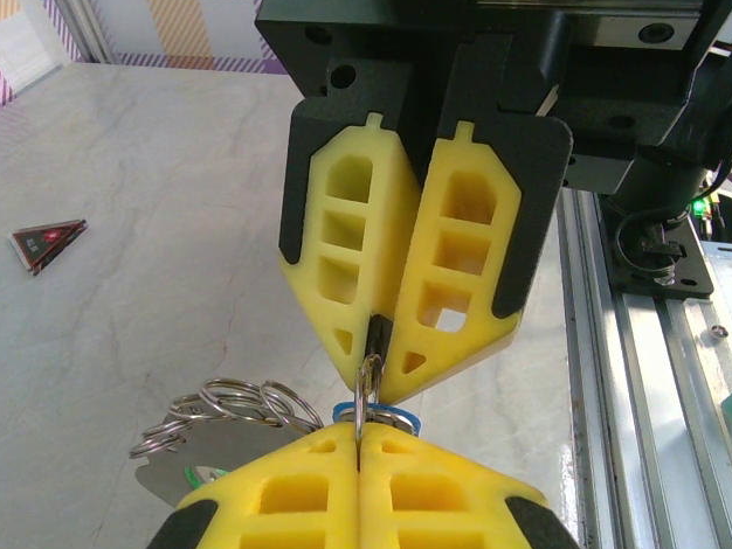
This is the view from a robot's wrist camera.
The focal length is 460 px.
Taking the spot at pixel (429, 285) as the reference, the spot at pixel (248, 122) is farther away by 45.2 cm.
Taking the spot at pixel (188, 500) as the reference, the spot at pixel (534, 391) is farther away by 23.4 cm.
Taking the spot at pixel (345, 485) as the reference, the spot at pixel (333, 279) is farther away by 4.3 cm.
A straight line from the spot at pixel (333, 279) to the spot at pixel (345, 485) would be 5.3 cm long.
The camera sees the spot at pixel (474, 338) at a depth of 9.7 cm.
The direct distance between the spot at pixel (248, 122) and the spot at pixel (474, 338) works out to 52.4 cm.
